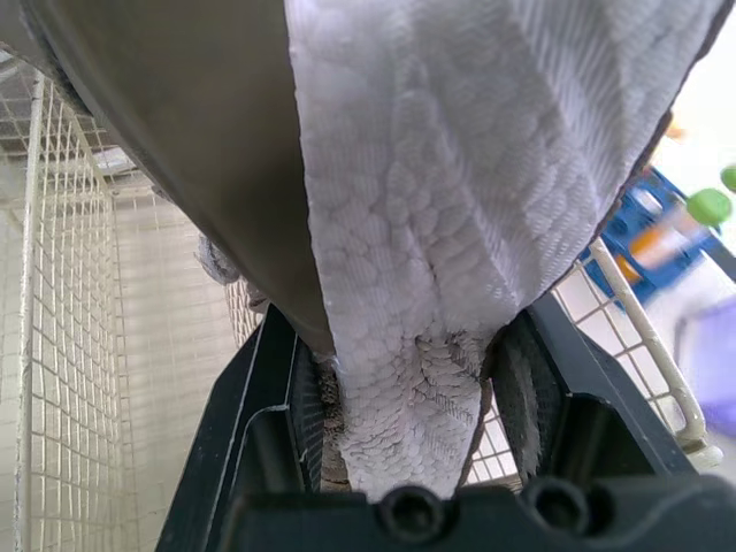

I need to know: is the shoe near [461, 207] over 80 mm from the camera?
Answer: no
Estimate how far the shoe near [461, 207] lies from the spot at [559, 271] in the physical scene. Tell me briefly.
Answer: Just about 21 mm.
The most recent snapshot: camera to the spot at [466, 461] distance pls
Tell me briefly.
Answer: 110 mm, roughly.
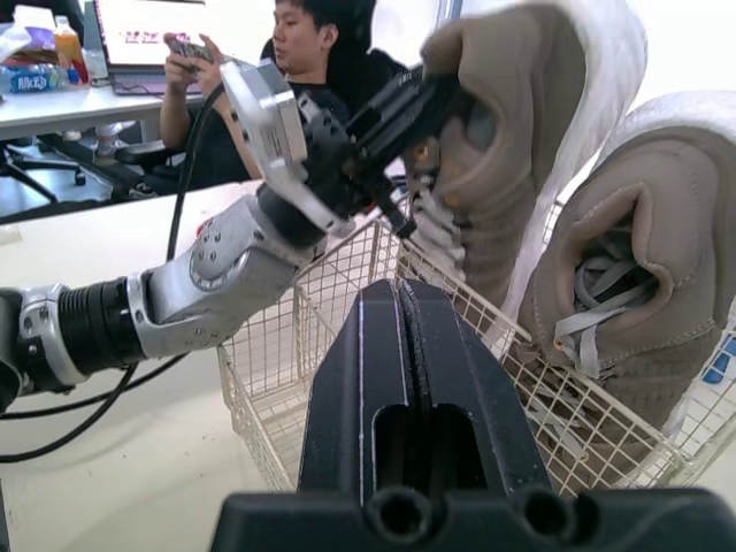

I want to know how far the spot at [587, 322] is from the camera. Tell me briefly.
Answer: About 207 mm from the camera.
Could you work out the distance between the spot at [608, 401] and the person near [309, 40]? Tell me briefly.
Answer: I'd say 1042 mm.
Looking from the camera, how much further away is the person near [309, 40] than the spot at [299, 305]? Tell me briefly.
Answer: Just about 682 mm.
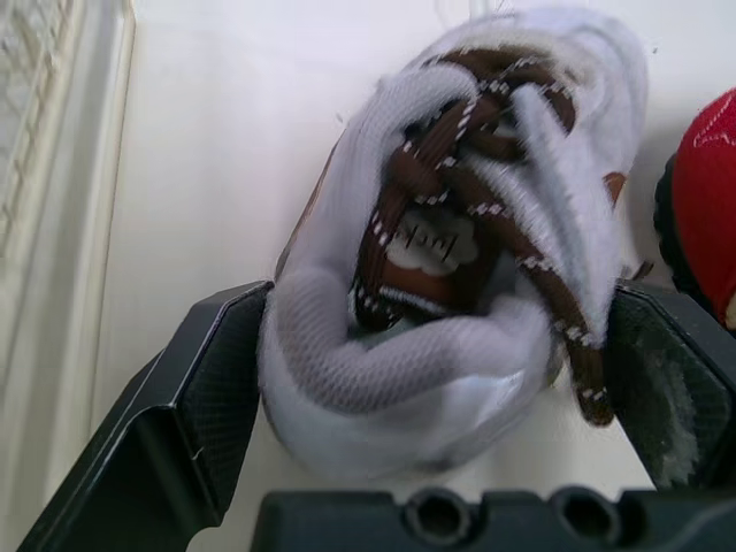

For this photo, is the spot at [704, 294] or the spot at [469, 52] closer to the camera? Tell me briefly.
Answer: That would be the spot at [469, 52].
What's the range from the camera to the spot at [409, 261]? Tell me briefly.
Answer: Close to 85 mm.
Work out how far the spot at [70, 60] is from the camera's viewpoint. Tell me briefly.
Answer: The camera is 157 mm from the spot at [70, 60].
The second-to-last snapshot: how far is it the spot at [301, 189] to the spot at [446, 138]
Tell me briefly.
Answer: approx 87 mm
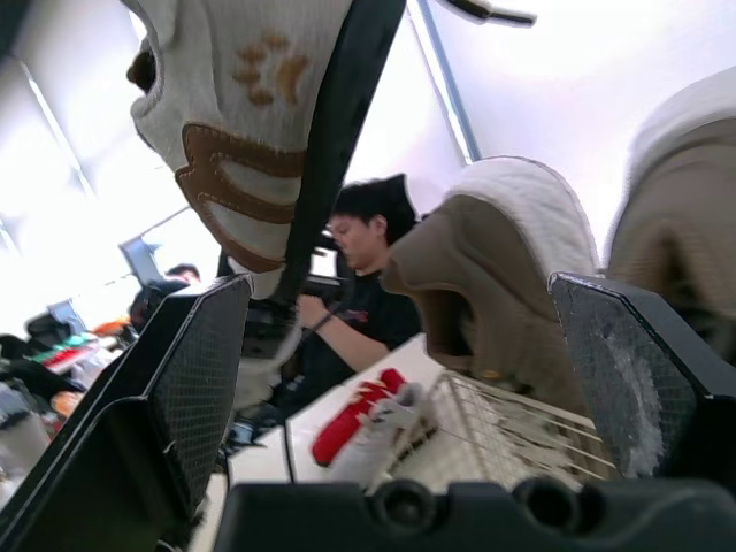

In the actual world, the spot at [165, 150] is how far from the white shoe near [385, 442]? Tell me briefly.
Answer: Around 474 mm.
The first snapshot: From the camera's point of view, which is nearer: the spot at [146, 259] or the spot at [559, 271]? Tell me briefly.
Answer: The spot at [559, 271] is closer to the camera.
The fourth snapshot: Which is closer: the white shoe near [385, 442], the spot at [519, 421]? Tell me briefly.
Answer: The spot at [519, 421] is closest.
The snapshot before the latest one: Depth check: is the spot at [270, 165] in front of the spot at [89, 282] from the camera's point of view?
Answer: no
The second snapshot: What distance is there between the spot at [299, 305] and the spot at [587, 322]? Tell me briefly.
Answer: roughly 213 mm
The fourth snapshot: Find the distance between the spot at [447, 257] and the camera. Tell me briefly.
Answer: It's roughly 260 mm from the lens.
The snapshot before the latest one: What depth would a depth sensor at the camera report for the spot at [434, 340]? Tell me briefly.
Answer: About 67 mm.
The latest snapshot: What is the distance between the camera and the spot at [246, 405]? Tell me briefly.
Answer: It's about 322 mm away.
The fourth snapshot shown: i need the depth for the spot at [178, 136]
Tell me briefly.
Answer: It's roughly 118 mm from the lens.
